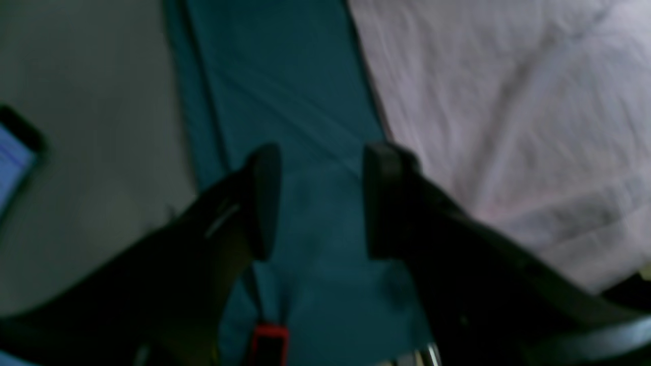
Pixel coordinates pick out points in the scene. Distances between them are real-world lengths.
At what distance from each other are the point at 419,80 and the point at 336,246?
0.623 ft

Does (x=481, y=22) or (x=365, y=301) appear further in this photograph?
(x=481, y=22)

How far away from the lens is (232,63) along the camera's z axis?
27.0cm

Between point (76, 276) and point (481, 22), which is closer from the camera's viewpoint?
point (76, 276)

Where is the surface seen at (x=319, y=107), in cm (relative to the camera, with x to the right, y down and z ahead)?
(-1.2, -7.7, 27.3)

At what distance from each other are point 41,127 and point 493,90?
1.442 feet

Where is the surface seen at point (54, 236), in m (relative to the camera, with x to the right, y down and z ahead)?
(-0.237, 0.044, 0.233)

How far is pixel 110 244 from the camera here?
236 mm

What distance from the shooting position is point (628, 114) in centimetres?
29.9

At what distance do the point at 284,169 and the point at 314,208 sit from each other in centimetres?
4.6

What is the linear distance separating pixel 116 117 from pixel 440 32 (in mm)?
336

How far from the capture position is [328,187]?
261 millimetres

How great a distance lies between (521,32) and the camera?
308 millimetres

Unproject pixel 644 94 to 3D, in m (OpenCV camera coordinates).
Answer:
(0.357, -0.104, 0.306)

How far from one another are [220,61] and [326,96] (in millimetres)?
109

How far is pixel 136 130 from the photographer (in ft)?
0.830

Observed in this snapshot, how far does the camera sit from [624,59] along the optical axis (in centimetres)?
31.5

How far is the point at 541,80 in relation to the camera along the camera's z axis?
300 millimetres

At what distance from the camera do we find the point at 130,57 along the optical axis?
26.2 centimetres

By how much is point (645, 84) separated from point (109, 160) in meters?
0.573
